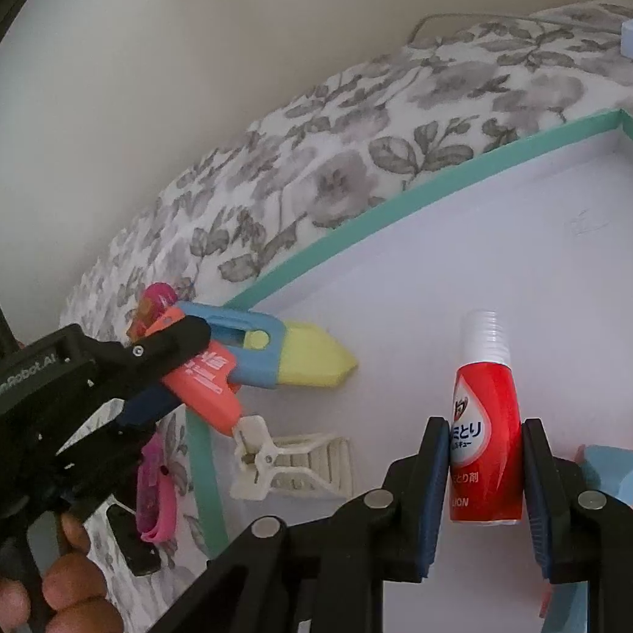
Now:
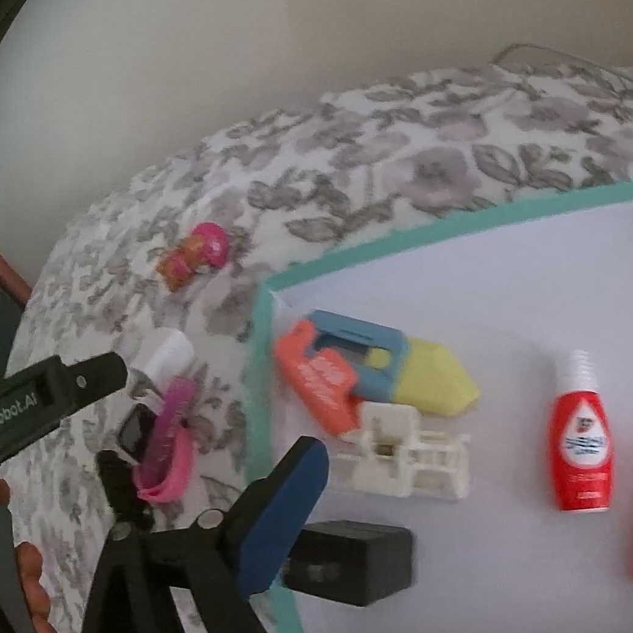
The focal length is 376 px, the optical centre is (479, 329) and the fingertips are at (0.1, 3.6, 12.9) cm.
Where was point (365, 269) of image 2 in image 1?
[273, 297]
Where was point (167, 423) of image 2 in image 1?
[146, 473]
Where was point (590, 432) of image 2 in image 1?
[464, 418]
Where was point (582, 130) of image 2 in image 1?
[490, 90]
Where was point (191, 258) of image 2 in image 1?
[146, 318]
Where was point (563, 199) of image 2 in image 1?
[459, 173]
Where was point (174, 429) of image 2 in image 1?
[154, 477]
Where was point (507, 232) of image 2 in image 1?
[402, 225]
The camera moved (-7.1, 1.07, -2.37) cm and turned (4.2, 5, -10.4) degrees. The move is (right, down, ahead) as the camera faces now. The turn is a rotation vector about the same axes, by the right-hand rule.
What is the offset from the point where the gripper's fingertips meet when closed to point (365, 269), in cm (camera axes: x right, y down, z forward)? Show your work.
Match in image 1: (273, 297)
Lens distortion: too large to triangulate
Depth by eye ≈ 21.2 cm
Right of the camera ≈ -6.7 cm
Down from the camera ≈ -3.6 cm
From the fingertips = (right, down, depth) − fingertips = (-6.7, -3.6, 21.2) − (0.1, 3.6, 12.9) = (-6.8, -7.2, 8.3) cm
Would closing now pinch that exact spot? no
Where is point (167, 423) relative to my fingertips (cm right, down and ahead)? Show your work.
Match in image 1: (146, 473)
Lens distortion: too large to triangulate
Depth by eye ≈ 16.3 cm
Right of the camera ≈ -18.8 cm
Down from the camera ≈ 5.7 cm
From the fingertips = (right, down, depth) − fingertips = (-18.8, 5.7, 16.3) − (0.1, 3.6, 12.9) = (-18.9, 2.1, 3.4) cm
Would closing now pinch that exact spot? no
